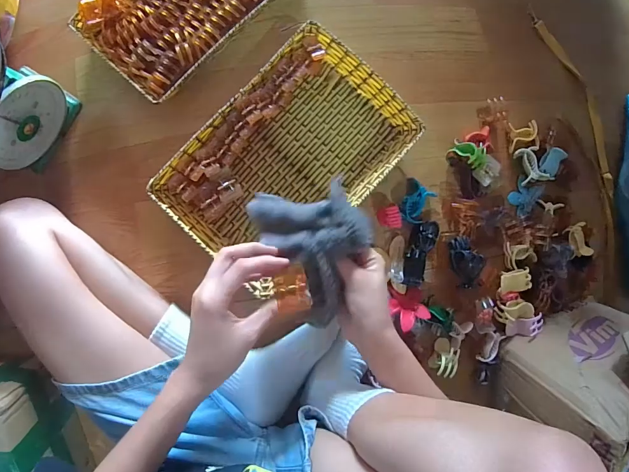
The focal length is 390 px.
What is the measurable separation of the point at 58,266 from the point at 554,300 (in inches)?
29.41

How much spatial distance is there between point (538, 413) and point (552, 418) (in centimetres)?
2.7

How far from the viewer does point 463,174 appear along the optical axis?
1.802 ft

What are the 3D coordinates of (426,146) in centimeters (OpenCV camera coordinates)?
(16.8, -13.0, 55.1)

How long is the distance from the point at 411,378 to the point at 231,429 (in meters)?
0.220

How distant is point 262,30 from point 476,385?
2.081ft

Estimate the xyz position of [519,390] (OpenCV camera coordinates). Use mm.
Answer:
(303, 212, 473)

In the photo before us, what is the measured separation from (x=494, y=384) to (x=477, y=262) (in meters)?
0.223

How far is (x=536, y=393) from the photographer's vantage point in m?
0.431

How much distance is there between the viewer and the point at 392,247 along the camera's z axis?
552 millimetres

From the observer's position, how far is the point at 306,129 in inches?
20.64

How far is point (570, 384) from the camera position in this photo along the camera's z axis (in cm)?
39.7

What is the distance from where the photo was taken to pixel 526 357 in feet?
1.638

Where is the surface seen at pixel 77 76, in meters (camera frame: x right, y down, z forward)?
(-0.343, -0.247, 0.473)

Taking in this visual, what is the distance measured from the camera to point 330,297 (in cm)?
40.0

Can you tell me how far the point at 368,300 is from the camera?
15.25 inches

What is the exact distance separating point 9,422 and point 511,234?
2.410 feet

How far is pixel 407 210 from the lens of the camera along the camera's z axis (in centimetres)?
52.9
